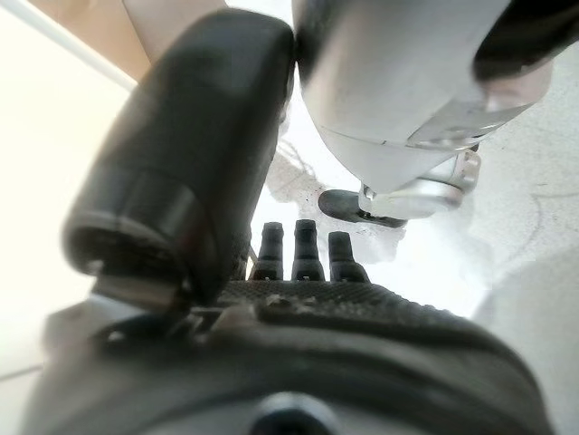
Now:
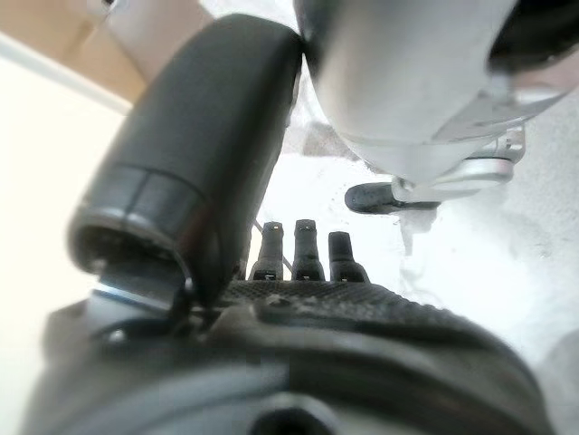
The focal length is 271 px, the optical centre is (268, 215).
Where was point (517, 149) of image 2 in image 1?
[469, 181]
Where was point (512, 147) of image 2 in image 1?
[465, 178]
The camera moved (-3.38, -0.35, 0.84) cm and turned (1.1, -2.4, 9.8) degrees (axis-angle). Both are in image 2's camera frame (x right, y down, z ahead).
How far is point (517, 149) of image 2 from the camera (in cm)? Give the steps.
Match in image 1: (469, 181)
Lens distortion: small
Corrected for the turn = (469, 181) rotated by (-1.1, 2.4, -9.8) degrees = (478, 150)
Disparity in x = 478 - 517 = -39 px
Pixels from centre = 478 - 268 = 210 px
Depth = (focal length * move right - pixels from centre * move ahead) / disparity = (271 * (-3.38) - 210 * 0.84) / (-39) = (-915.98 - 176.4) / (-39) = -1092.38 / (-39) = 28.0 cm
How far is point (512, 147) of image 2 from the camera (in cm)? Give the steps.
Match in image 1: (465, 178)
Lens distortion: small
Corrected for the turn = (465, 178) rotated by (-1.1, 2.4, -9.8) degrees = (473, 147)
Disparity in x = 473 - 512 = -39 px
Pixels from centre = 473 - 268 = 205 px
Depth = (focal length * move right - pixels from centre * move ahead) / disparity = (271 * (-3.38) - 205 * 0.84) / (-39) = (-915.98 - 172.2) / (-39) = -1088.18 / (-39) = 27.9 cm
